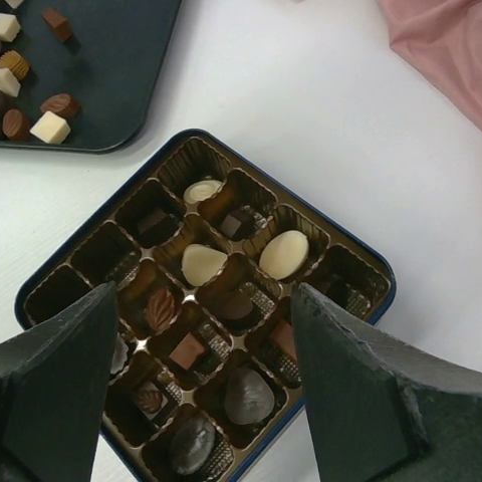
- How far forward along the gripper's pointing direction does the brown insert located at 104,258 sit relative to the gripper's fingertips in inches? Roughly is fine.
- 4 inches
- I'm aiming for the black tray located at 101,67: left or right from here?
- left
- How far ahead, along the approach direction, is the black tray located at 101,67 from the gripper fingers in inches? Roughly is fine.
- 13 inches
- Which way should I jog the tool to line it up with the brown insert located at 104,258, left or right?
- left
